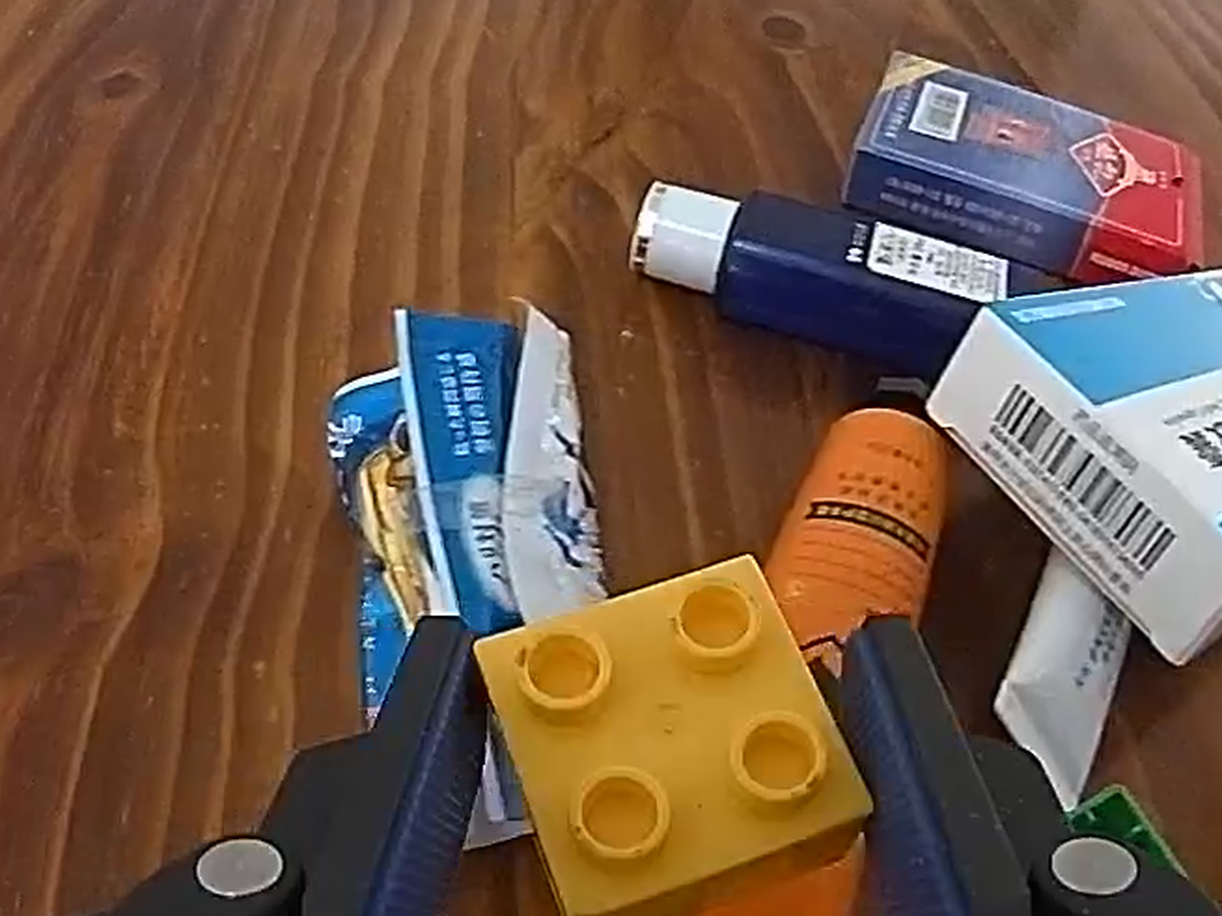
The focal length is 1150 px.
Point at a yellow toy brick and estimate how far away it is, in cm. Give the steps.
Location: (687, 771)
Edges: (528, 799), (821, 694)
Size in pixels = √((821 - 528)² + (799 - 694)²) = 311 px
Real size ≈ 3.0 cm
Distance = focal length · real size / size in pixels = 1150 · 3.0 / 311 = 11.1 cm
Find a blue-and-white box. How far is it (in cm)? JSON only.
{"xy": [1185, 433], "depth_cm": 17.0}
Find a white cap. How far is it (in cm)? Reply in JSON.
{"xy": [687, 224], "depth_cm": 23.6}
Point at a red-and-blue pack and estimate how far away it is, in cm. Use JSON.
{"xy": [1019, 174], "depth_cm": 27.0}
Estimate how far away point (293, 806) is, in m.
0.083
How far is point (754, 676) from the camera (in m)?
0.108
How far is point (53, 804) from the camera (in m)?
0.146
